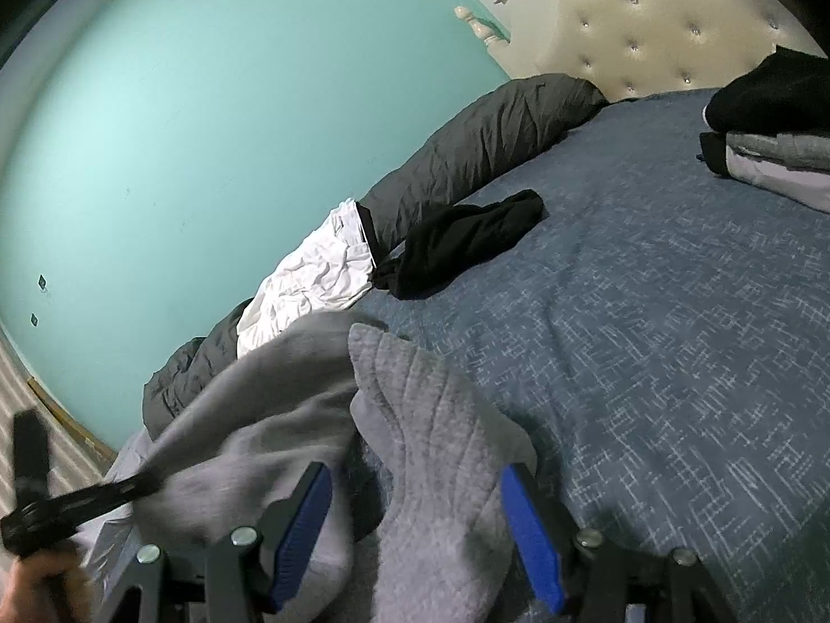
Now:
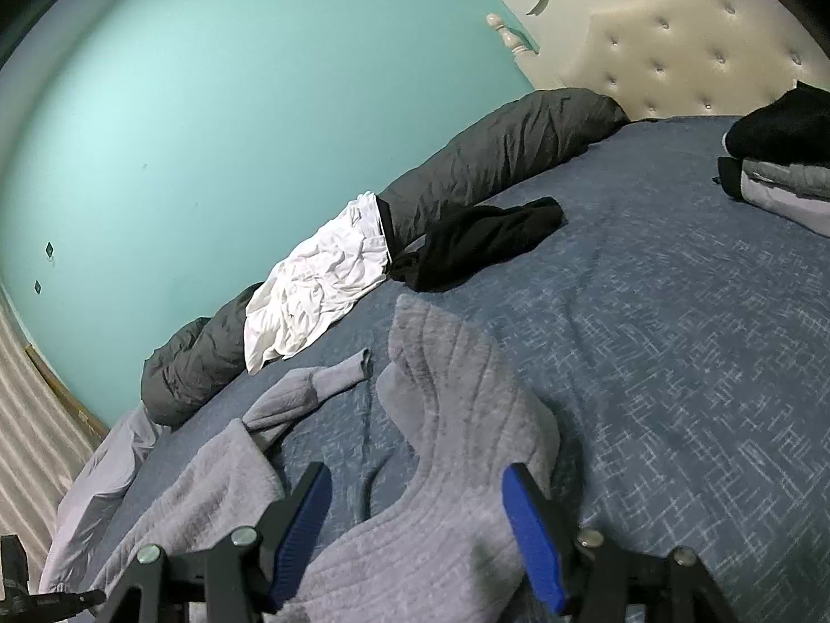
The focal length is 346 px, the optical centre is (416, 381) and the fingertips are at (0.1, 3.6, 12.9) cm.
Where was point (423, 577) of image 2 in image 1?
[399, 608]
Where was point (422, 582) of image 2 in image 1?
[398, 612]
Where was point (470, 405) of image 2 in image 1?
[426, 439]
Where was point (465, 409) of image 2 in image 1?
[422, 443]
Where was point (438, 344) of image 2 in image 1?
[391, 376]
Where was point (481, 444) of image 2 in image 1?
[441, 478]
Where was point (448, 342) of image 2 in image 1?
[400, 374]
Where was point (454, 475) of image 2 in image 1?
[424, 504]
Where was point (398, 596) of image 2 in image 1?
out of view
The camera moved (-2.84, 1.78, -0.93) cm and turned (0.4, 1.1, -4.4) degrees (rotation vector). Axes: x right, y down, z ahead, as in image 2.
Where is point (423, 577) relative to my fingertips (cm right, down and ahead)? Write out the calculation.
In image 1: (399, 608)
Lens distortion: too large to triangulate
Estimated depth ≈ 16.9 cm
Right of the camera ≈ 0.4 cm
Down from the camera ≈ 10.9 cm
Offset = (right, down, depth) - fingertips = (0.4, 10.9, 16.9) - (0.1, 3.6, 12.9) = (0.3, 7.3, 4.0) cm
Would closing now pinch that exact spot? no
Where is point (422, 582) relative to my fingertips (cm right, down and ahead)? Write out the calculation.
In image 1: (398, 612)
Lens distortion: too large to triangulate
Estimated depth ≈ 16.8 cm
Right of the camera ≈ 0.3 cm
Down from the camera ≈ 11.1 cm
Offset = (right, down, depth) - fingertips = (0.3, 11.1, 16.8) - (0.1, 3.6, 12.9) = (0.2, 7.5, 3.9) cm
Would closing now pinch that exact spot? no
